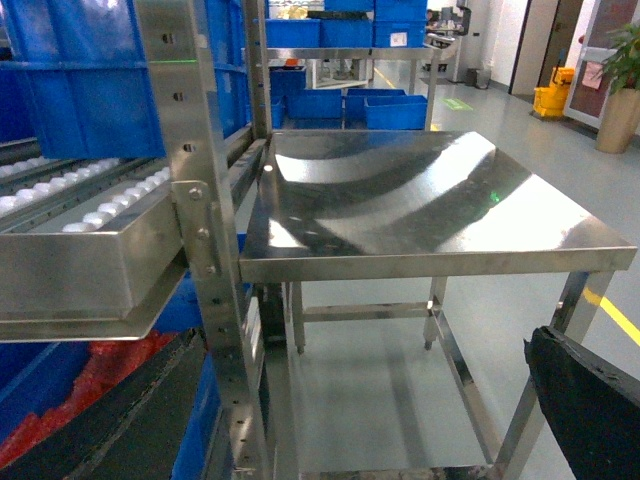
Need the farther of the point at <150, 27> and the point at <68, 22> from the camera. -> The point at <68, 22>, it's more distant.
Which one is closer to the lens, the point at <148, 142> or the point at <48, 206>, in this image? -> The point at <48, 206>.
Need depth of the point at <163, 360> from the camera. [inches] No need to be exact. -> About 3 inches from the camera.
